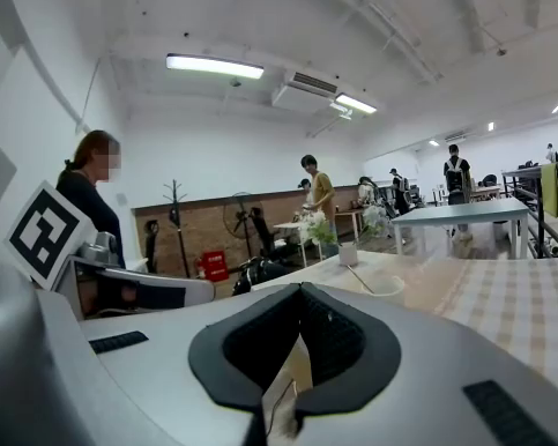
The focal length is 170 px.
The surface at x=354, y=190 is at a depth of 14.8 ft.
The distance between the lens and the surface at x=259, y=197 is 10.9 ft.
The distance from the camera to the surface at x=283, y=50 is 6.1 ft.
